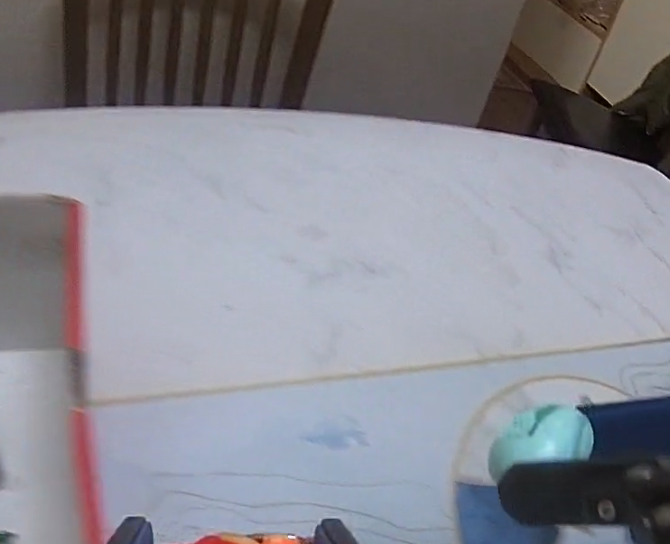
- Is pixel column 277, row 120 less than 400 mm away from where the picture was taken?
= No.
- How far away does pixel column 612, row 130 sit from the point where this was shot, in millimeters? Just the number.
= 1690
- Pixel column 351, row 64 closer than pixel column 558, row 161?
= No.
